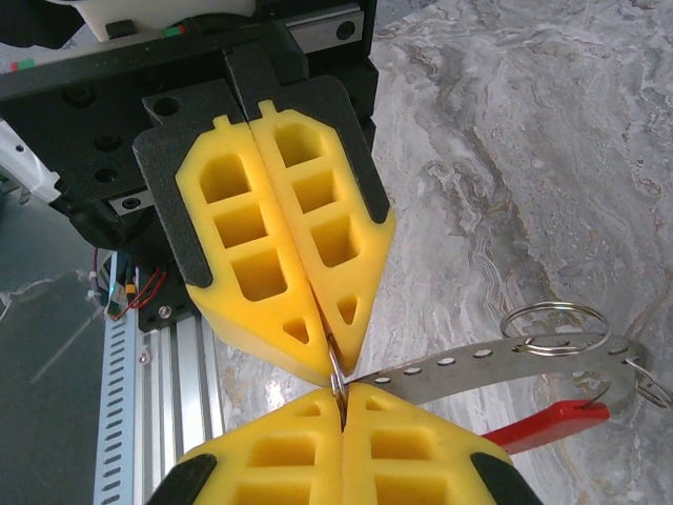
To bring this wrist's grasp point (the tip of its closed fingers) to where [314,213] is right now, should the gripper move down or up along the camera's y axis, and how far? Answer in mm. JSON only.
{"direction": "up", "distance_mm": 45}

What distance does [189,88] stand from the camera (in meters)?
0.101

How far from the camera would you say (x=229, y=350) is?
1.298ft

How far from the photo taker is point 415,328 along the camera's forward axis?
1.154 feet

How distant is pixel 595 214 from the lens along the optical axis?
1.176ft

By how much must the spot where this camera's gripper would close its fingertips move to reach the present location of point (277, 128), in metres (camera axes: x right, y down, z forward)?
(-0.015, -0.065, 0.003)

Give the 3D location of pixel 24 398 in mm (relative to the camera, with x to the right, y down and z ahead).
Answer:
(-340, 158, 441)

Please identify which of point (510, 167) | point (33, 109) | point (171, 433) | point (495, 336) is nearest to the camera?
point (33, 109)

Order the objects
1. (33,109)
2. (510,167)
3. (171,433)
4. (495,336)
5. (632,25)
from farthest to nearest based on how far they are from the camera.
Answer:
(632,25), (510,167), (171,433), (495,336), (33,109)

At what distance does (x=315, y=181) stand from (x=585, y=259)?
1.057 feet

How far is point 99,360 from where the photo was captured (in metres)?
0.439

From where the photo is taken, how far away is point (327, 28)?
0.124 metres

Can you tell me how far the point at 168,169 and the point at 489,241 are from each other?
0.335 meters

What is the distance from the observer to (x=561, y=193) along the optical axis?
1.245 ft

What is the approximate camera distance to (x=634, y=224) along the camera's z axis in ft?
1.124

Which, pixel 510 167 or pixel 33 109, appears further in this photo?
pixel 510 167

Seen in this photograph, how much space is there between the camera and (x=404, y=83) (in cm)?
53.3

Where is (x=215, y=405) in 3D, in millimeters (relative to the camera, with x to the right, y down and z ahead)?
(-111, 138, 370)

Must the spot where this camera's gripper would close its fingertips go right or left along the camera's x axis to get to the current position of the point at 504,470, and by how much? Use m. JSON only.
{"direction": "right", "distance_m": 0.023}

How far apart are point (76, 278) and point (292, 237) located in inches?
21.09

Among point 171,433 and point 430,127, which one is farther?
point 430,127

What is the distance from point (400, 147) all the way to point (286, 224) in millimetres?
405

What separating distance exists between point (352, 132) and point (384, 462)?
72 millimetres

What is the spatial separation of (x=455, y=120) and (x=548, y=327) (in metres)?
0.260

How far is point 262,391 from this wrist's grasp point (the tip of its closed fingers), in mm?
291

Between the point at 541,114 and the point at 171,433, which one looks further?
the point at 541,114

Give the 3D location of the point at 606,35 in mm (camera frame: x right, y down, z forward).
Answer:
(311, -253, 472)
